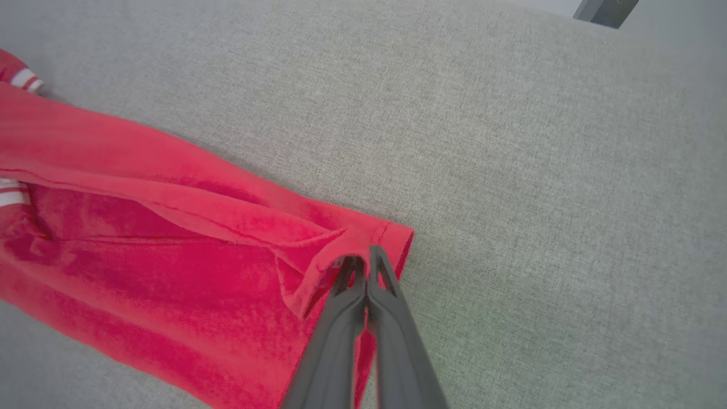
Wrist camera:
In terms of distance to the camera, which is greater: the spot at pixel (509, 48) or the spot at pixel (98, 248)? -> My answer is the spot at pixel (509, 48).
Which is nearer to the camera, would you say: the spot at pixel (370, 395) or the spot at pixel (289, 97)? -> It looks like the spot at pixel (370, 395) is nearer.
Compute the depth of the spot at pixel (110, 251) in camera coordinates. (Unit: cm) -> It's 17.7 centimeters away.
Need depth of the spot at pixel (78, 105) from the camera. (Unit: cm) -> Estimated at 22.3 centimeters.
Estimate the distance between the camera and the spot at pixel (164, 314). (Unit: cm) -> That's 16.1 centimeters.
